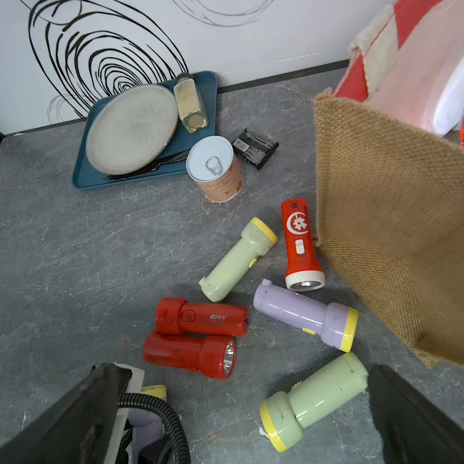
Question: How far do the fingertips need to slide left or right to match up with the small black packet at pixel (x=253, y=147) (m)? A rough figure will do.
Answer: From here, 0.01 metres to the right.

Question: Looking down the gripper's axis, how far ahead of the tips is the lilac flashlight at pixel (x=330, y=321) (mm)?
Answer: Roughly 153 millimetres.

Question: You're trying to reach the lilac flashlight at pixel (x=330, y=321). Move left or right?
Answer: The answer is right.

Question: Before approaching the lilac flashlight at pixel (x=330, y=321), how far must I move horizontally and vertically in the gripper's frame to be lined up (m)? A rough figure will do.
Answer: It's 0.09 metres to the right and 0.12 metres down in the gripper's frame.

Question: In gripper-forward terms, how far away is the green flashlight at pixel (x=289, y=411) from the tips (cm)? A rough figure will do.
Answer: Around 10 centimetres to go.

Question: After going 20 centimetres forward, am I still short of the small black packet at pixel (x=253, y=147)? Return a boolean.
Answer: true

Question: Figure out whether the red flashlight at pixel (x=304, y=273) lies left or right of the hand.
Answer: The answer is right.

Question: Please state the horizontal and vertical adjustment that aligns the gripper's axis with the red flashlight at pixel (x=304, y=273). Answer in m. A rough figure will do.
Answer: The alignment correction needed for the red flashlight at pixel (x=304, y=273) in the gripper's frame is 0.07 metres to the right and 0.09 metres down.

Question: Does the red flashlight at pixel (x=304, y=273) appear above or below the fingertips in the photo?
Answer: In the photo, the red flashlight at pixel (x=304, y=273) is above the fingertips.

